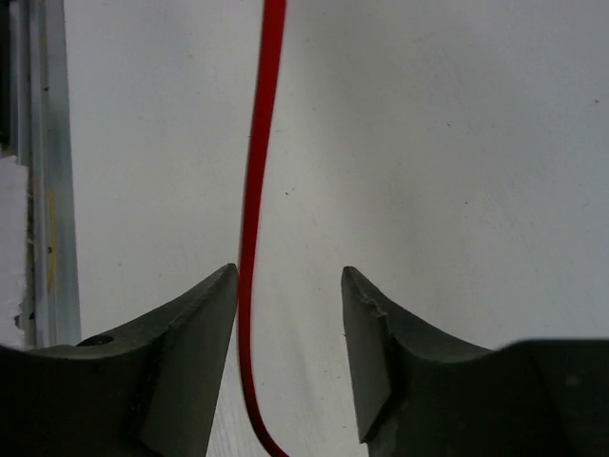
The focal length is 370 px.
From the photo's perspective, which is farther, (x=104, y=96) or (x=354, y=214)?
(x=104, y=96)

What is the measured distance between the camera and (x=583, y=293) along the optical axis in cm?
30.8

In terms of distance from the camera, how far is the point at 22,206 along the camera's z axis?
34.3 centimetres

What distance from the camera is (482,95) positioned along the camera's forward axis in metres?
0.385

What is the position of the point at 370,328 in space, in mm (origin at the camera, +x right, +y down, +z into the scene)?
(16, 24, 93)

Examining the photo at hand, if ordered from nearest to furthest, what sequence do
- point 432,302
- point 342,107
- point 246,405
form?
1. point 246,405
2. point 432,302
3. point 342,107

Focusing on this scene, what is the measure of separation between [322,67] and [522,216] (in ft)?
0.828

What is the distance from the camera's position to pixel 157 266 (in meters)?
0.321

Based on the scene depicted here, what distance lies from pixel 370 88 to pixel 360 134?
0.061 metres

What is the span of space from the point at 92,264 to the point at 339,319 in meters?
0.218

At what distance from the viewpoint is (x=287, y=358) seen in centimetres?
29.2

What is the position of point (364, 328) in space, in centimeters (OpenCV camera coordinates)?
(1.6, 2.5, 10.0)

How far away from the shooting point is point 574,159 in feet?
1.165

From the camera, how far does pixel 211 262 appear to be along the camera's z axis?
0.322 metres

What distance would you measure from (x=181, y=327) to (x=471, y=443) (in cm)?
6.3

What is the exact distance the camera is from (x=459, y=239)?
1.073 feet

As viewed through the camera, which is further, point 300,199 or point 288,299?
point 300,199

